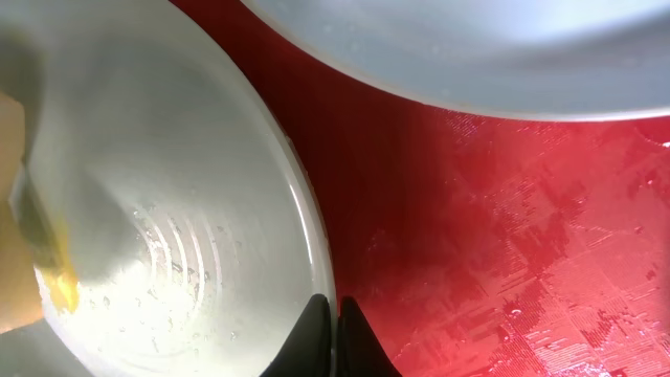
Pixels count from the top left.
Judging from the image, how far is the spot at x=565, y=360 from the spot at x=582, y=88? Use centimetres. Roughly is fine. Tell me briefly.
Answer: About 7 centimeters apart.
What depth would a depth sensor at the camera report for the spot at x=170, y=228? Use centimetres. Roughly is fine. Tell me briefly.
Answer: 12 centimeters, roughly.
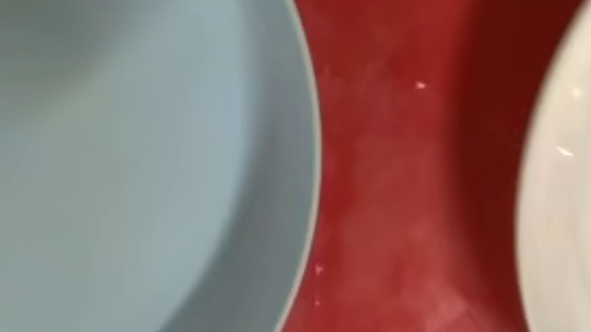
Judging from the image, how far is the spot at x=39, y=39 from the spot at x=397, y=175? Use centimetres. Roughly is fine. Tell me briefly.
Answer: About 9 centimeters apart.
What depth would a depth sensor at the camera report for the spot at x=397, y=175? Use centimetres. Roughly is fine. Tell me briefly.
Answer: 17 centimeters, roughly.
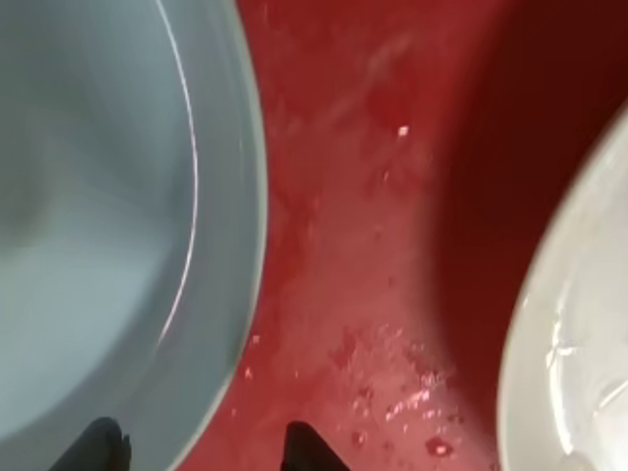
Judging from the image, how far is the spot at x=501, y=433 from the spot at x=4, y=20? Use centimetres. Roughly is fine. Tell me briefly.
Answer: About 12 centimeters apart.
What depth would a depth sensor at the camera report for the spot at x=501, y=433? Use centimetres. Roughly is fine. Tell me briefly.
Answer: 12 centimeters, roughly.
